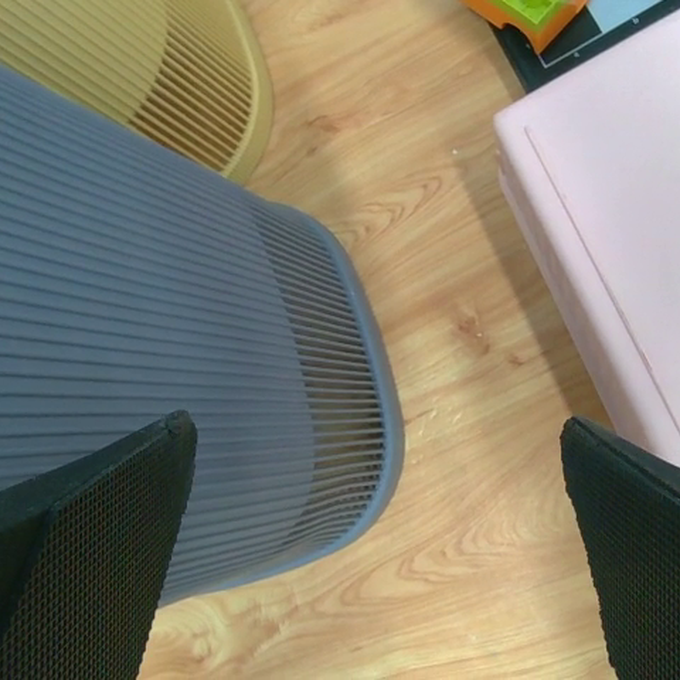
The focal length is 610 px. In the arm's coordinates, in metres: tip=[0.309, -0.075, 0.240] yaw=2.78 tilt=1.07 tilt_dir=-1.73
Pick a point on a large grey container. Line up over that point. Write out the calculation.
Large grey container: pixel (44, 289)
Going straight down, the gripper lands at: (514, 440)
Offset right in the image ≈ -0.095 m
Offset up in the image ≈ 0.037 m
Image right, in the arm's axes = (cos(yaw), sin(yaw)) = (cos(2.78), sin(2.78)) = (-0.935, 0.354)
Image up, in the arm's axes = (-sin(yaw), cos(yaw)) = (-0.354, -0.935)
Move = offset right · image right + offset up · image up = -0.095 · (-0.935, 0.354) + 0.037 · (-0.354, -0.935) = (0.076, -0.068) m
Target = tip + move = (0.309, -0.075) + (0.076, -0.068) = (0.385, -0.143) m
Distance to move = √(0.076² + (-0.068)²) = 0.102 m
Lined up before moving (within 0.02 m)? 0.102 ≥ 0.02, so no
